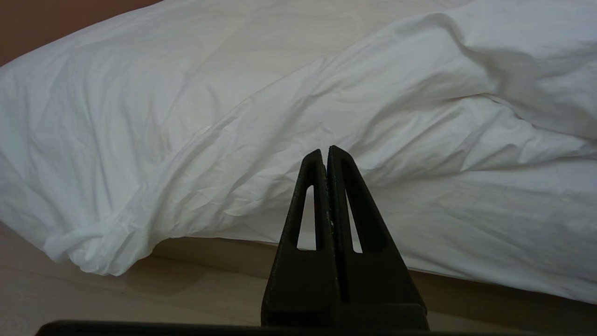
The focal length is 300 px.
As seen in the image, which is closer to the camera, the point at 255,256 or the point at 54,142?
the point at 54,142

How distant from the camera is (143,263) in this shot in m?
0.901

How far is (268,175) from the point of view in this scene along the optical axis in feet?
1.277

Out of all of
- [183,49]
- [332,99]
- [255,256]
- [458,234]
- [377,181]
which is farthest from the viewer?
[255,256]

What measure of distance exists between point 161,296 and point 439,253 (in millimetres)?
731

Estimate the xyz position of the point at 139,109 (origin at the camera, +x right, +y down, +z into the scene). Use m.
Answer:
(-0.284, -0.105, 0.530)

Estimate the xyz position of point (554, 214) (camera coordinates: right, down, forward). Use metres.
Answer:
(0.371, 0.067, 0.444)

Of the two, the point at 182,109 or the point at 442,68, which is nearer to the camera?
the point at 442,68

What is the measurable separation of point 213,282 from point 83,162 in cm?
48.7

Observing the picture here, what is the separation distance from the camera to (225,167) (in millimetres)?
391

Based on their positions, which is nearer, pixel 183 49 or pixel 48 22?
pixel 183 49

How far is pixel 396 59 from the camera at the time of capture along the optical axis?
1.211ft

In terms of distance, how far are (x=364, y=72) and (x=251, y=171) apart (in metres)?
0.185

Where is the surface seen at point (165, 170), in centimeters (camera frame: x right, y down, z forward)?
(-18.0, 0.0, 40.3)

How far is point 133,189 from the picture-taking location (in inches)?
20.37

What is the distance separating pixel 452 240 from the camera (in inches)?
20.11

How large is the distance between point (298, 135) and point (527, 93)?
0.299m

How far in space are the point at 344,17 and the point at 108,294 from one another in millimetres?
1017

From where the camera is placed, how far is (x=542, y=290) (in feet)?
1.711

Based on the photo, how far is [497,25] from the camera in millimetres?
374

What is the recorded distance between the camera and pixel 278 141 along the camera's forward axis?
379 millimetres

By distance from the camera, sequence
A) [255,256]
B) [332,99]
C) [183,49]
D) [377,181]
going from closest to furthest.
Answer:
1. [332,99]
2. [377,181]
3. [183,49]
4. [255,256]

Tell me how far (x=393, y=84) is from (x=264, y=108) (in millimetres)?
158
